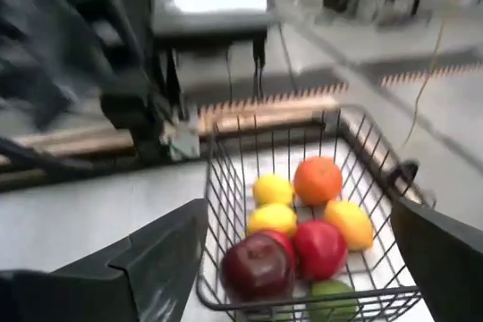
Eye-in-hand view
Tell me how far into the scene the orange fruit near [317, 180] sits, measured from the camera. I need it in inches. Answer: 13.4
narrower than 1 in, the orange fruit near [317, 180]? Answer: nope
